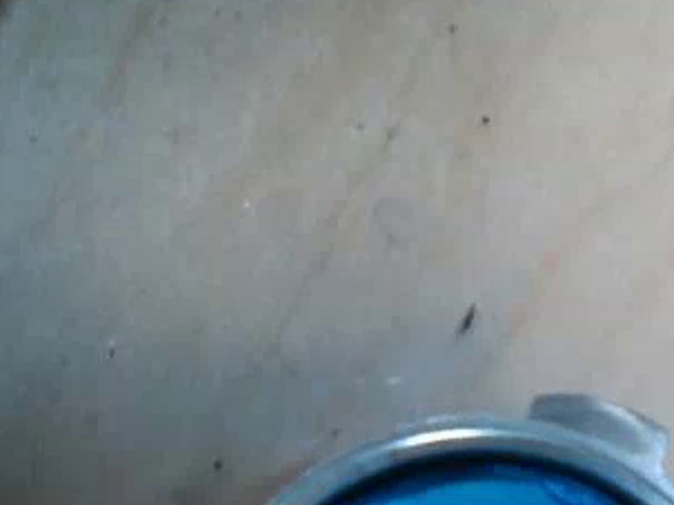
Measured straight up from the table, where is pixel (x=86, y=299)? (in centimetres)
It's 0.0 cm up.
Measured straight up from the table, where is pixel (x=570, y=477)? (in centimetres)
Its height is 2.6 cm.
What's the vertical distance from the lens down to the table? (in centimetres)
It's 15.2 cm up.
